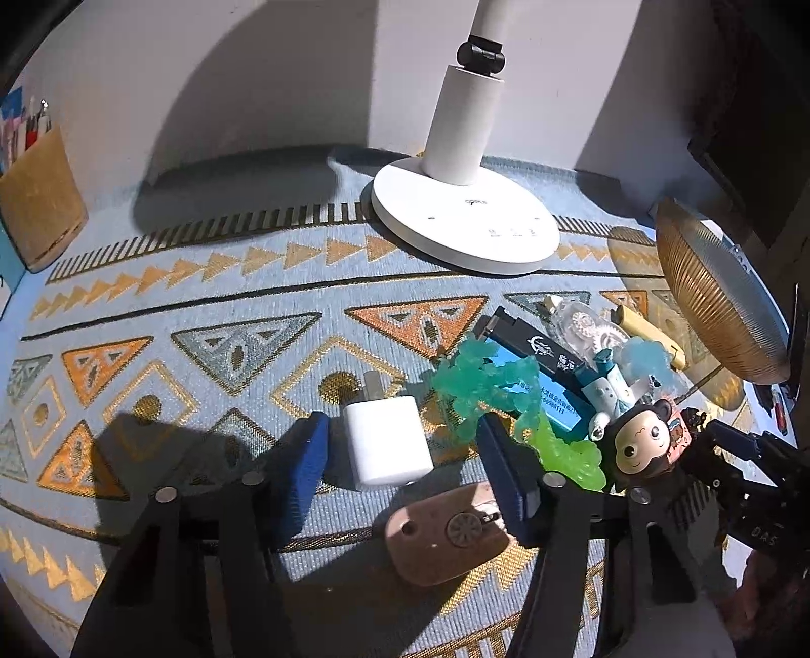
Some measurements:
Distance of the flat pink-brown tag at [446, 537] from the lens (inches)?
About 3.9 in.
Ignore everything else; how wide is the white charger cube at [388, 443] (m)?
My estimate is 0.027 m.
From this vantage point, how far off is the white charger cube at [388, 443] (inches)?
It's roughly 4.0 in from the lens.
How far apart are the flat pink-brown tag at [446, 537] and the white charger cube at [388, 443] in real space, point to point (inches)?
Around 1.8 in.
